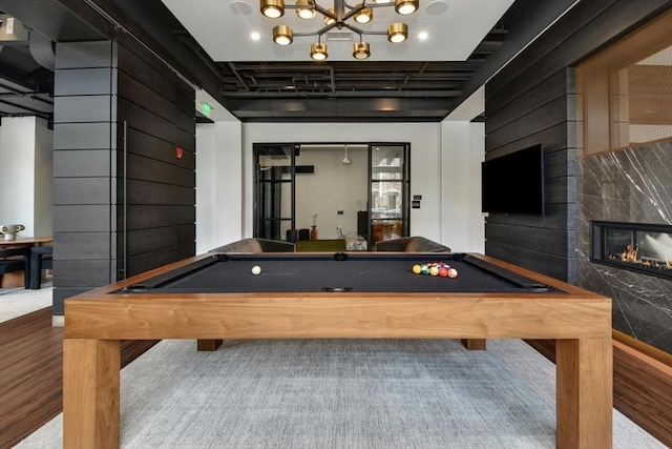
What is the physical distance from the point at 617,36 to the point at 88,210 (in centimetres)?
449

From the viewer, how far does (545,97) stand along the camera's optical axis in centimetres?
320

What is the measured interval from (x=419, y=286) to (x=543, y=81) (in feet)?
9.45

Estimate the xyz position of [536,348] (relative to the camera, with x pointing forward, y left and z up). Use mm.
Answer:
(2594, -1564, -969)

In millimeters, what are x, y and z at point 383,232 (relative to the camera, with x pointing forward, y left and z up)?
(6793, -978, -172)

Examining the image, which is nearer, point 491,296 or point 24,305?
point 491,296

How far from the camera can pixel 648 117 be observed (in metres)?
2.39

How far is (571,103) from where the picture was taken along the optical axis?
9.48 feet

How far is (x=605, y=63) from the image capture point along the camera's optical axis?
268 centimetres

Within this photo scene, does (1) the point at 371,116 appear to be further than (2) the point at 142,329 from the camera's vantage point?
Yes

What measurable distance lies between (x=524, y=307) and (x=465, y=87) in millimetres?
4635

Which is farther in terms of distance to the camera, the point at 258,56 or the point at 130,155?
the point at 258,56

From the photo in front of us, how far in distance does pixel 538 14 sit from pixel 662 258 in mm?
2382

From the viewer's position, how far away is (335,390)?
6.32 feet

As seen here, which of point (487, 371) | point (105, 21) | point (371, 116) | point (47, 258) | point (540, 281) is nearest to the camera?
point (540, 281)

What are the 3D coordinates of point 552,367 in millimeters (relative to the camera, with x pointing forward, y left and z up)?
(2240, -1465, -965)

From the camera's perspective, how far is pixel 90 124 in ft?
9.70

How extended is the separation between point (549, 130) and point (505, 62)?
3.77 feet

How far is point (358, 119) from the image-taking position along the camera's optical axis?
6305mm

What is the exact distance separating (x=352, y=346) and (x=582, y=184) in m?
2.41

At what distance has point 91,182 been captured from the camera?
2951 mm

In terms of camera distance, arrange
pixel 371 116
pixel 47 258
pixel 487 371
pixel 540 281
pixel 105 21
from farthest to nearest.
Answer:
pixel 371 116 → pixel 47 258 → pixel 105 21 → pixel 487 371 → pixel 540 281

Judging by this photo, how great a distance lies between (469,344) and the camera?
2.48 metres
